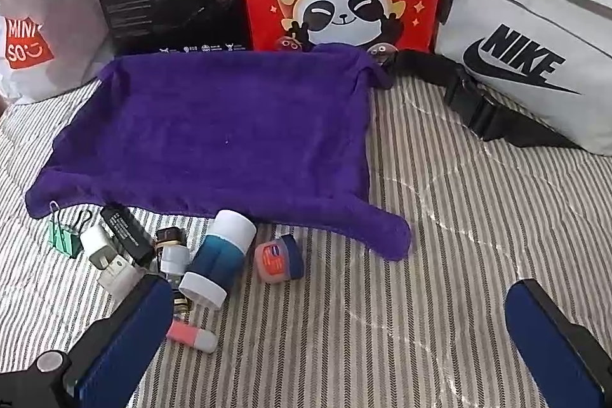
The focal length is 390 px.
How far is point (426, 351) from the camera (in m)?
0.260
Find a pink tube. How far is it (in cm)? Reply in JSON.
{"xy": [192, 335], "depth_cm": 25.6}
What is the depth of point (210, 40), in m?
0.479
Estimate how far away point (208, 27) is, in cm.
46.5
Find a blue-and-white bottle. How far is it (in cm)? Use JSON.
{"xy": [218, 258], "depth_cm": 27.9}
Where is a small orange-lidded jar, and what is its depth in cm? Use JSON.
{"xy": [277, 258], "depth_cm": 29.1}
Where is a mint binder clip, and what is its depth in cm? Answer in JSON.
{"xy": [64, 238], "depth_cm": 30.4}
